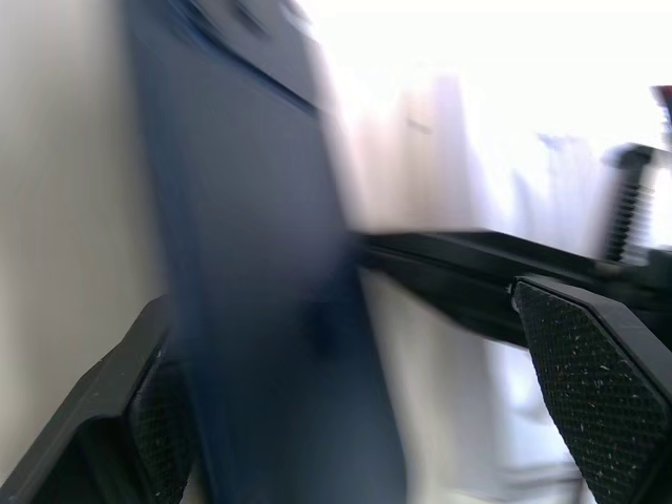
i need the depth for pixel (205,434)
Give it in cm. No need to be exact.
7 centimeters or so.

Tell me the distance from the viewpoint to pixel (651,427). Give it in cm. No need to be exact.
Its depth is about 6 centimeters.

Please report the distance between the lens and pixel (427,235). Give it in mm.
About 127 millimeters.

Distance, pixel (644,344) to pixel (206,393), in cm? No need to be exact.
They're about 7 centimeters apart.

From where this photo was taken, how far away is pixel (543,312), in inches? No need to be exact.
Depth: 4 inches.

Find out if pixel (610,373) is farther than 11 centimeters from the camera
No

